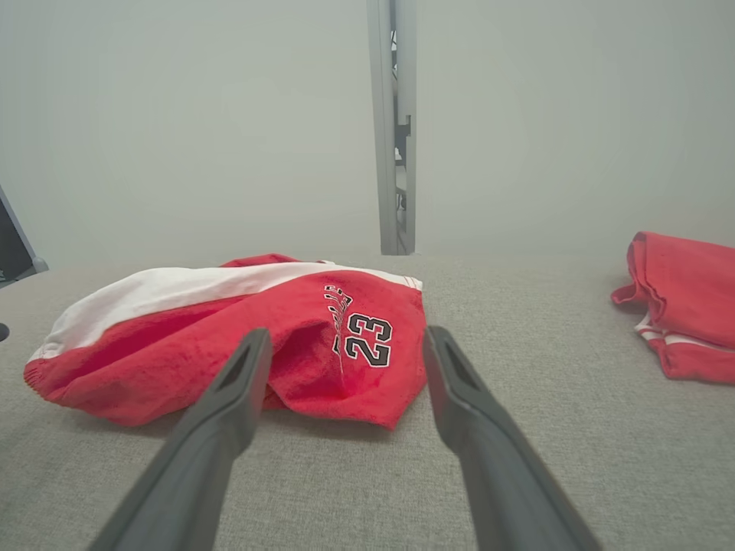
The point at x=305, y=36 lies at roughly 25 inches from the camera.
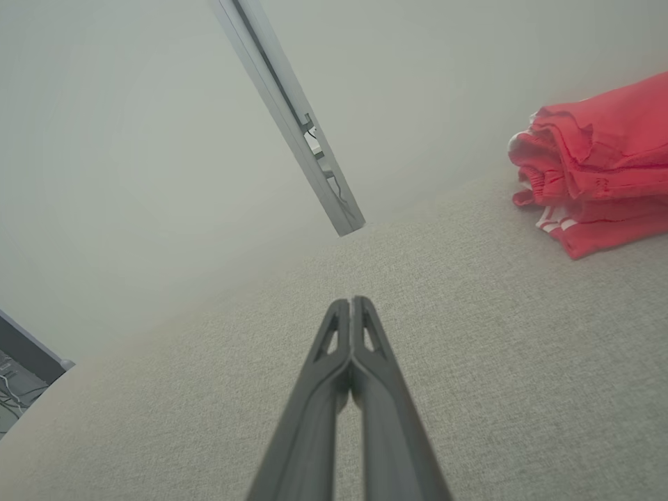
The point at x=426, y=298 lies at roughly 10 inches from the camera.
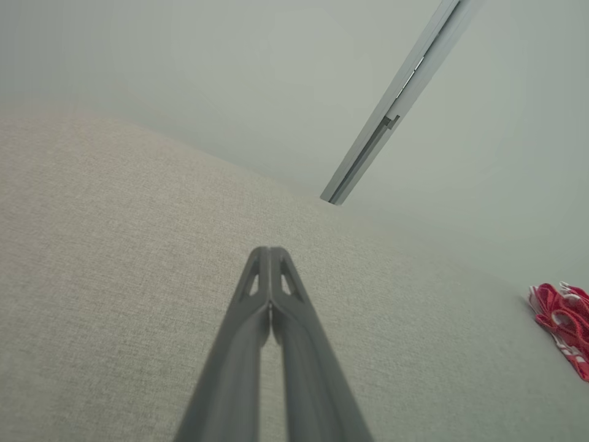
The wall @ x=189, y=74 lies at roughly 24 inches from the camera.
